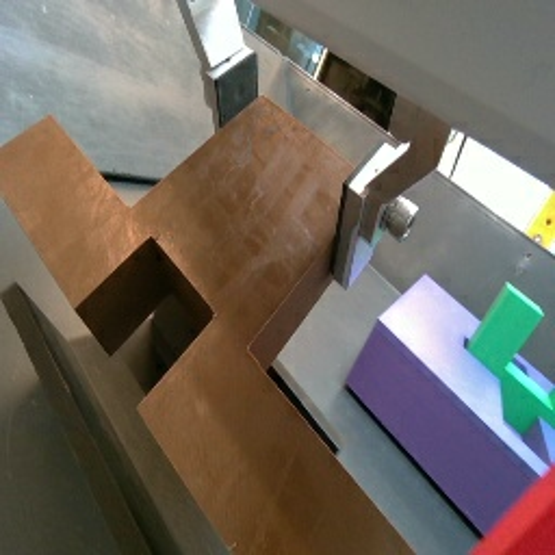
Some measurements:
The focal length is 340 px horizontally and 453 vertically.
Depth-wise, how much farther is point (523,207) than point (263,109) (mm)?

Approximately 1112 mm.

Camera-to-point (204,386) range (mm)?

The camera is 90 mm from point (204,386).

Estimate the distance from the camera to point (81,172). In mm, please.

Roughly 121 mm.

